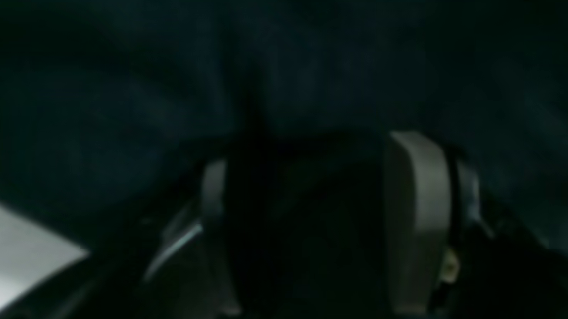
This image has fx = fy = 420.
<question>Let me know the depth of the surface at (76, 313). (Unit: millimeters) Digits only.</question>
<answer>61</answer>
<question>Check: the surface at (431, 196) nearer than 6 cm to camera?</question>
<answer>no</answer>
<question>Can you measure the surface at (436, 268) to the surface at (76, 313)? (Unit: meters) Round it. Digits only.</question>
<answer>0.06</answer>
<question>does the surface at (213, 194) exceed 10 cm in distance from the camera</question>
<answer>no</answer>
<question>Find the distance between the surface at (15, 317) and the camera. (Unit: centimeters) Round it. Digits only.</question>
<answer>6</answer>
